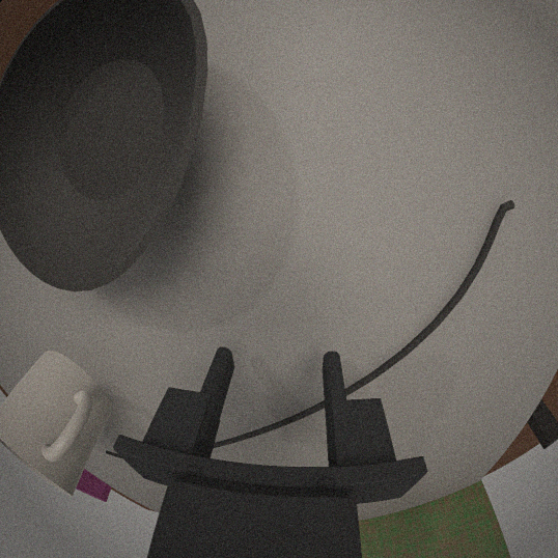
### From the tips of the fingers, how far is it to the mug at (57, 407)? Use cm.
16.8

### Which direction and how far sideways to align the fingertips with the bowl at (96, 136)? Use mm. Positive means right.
-79

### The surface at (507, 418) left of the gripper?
nope

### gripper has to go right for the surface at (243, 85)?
nope

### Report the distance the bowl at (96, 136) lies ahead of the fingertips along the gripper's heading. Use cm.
1.0

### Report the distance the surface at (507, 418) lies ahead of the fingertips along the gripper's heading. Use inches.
1.1

